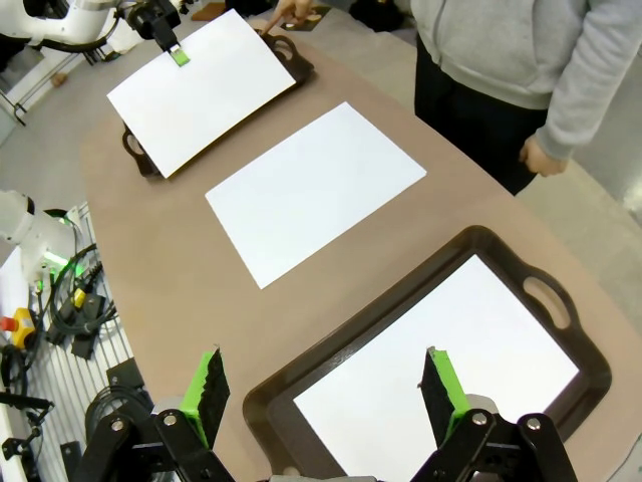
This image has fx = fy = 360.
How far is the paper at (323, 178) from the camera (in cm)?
57.5
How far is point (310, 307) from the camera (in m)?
0.472
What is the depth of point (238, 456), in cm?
40.5
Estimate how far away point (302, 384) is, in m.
0.425
